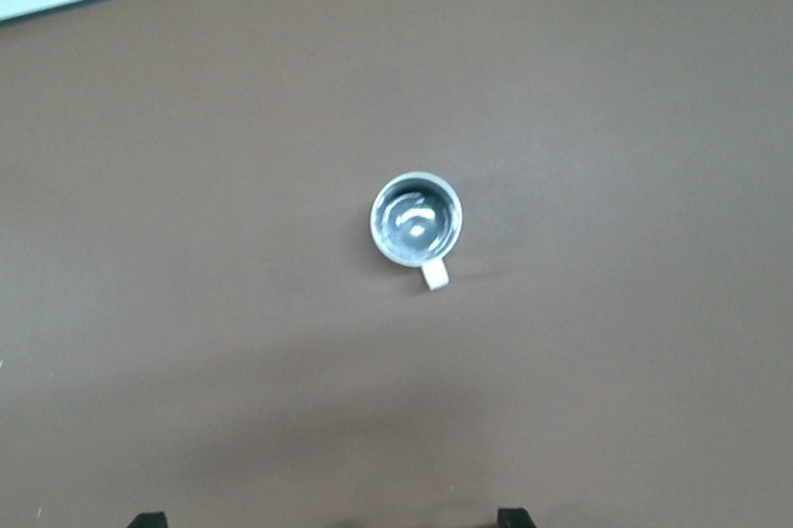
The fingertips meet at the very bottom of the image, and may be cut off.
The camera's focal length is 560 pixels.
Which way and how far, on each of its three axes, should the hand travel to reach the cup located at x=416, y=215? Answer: 61 millimetres right, then 115 millimetres up, then 410 millimetres forward.
